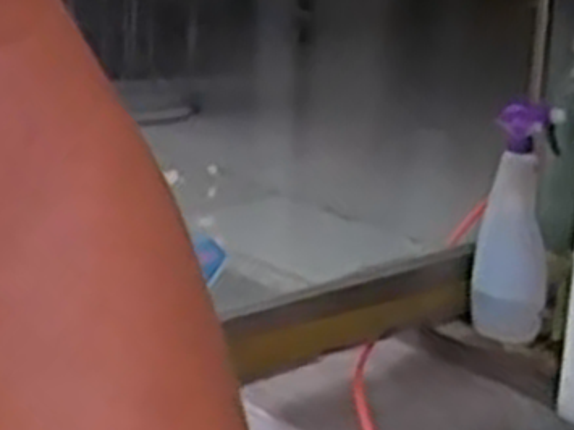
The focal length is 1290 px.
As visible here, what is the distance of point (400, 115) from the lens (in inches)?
79.58

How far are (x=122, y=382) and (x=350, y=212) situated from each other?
5.736 ft

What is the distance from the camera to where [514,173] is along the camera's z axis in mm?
1571

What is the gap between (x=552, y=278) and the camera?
156.1 cm

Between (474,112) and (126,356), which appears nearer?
(126,356)

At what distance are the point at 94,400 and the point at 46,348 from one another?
0.58 inches

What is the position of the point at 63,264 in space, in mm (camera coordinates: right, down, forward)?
(-46, 10, 265)

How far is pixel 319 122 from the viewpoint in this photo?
2.21 metres

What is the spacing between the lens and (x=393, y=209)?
1.90m

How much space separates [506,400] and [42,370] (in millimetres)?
1324

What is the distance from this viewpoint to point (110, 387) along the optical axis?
256 mm

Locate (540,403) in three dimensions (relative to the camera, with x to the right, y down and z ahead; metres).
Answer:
(0.296, 0.220, 1.507)

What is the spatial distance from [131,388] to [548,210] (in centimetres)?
134.2

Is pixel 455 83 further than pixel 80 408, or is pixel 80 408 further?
pixel 455 83

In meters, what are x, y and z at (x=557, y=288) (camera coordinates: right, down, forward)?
(0.322, 0.088, 1.548)

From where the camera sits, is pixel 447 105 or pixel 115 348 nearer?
pixel 115 348

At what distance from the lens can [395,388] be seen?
5.084ft

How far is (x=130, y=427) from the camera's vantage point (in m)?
0.25

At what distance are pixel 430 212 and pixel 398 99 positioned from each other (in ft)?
1.00

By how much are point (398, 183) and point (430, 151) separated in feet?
0.24

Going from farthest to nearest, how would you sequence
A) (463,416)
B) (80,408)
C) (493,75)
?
(493,75)
(463,416)
(80,408)

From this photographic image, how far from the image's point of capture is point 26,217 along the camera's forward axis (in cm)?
26.7

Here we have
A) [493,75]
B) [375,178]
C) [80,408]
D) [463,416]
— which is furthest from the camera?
[375,178]
